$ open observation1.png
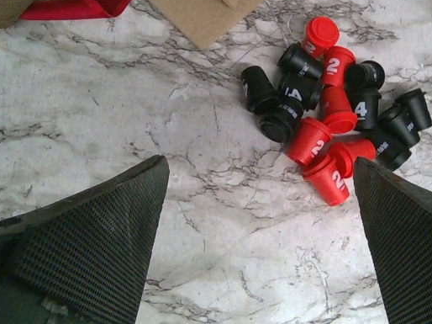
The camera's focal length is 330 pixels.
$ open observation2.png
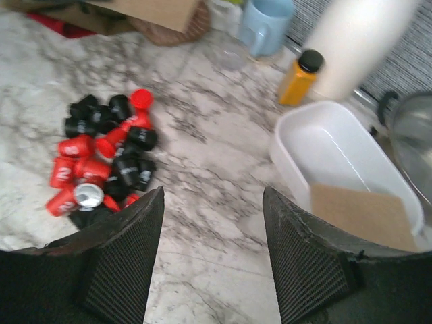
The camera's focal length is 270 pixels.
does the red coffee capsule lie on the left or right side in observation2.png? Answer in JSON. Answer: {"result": "left"}
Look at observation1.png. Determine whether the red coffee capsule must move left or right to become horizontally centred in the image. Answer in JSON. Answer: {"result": "left"}
